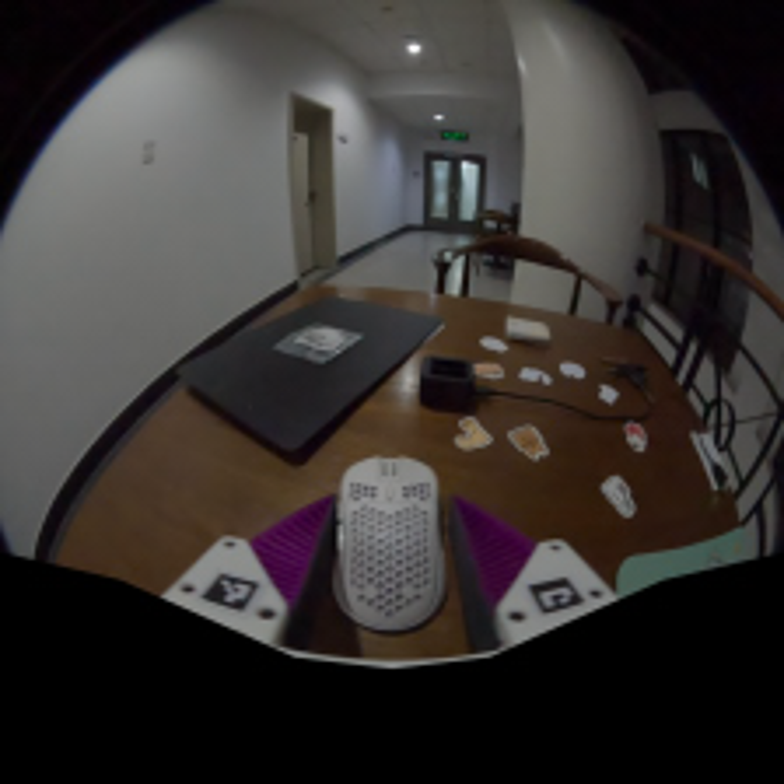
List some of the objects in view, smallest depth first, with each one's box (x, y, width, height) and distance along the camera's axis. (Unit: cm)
- sticker: [602, 476, 35, 42], 20.6 cm
- sticker: [623, 420, 25, 32], 25.4 cm
- sticker: [508, 424, 42, 38], 26.1 cm
- sticker: [455, 416, 39, 36], 26.6 cm
- black battery charger: [420, 357, 56, 56], 28.1 cm
- black laptop: [178, 298, 263, 160], 31.0 cm
- sticker: [598, 385, 22, 21], 31.6 cm
- sticker: [472, 364, 32, 18], 34.8 cm
- sticker: [560, 360, 24, 18], 35.8 cm
- sticker: [480, 336, 28, 18], 40.6 cm
- wooden chair: [434, 234, 189, 92], 103.8 cm

